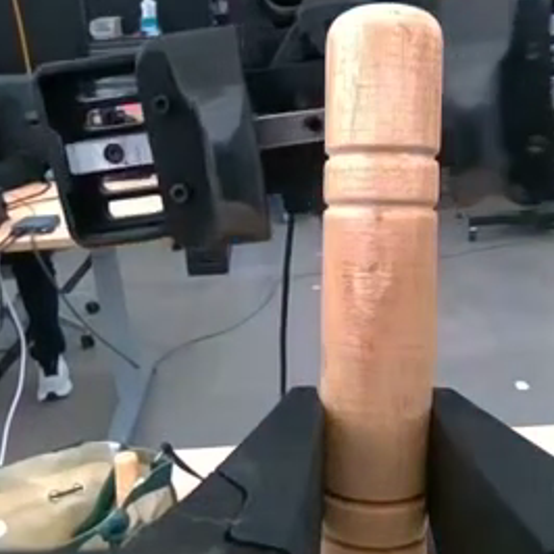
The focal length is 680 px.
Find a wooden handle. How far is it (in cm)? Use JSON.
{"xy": [384, 38], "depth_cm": 8.8}
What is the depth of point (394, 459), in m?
0.10
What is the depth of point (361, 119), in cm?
9.0
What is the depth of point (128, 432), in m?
2.30
